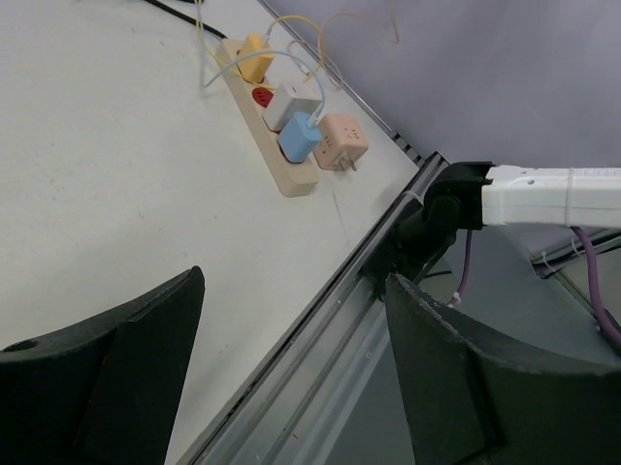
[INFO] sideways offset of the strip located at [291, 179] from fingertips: 0.019 m left
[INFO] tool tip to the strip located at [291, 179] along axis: 0.263 m
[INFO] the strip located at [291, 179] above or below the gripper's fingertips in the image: above
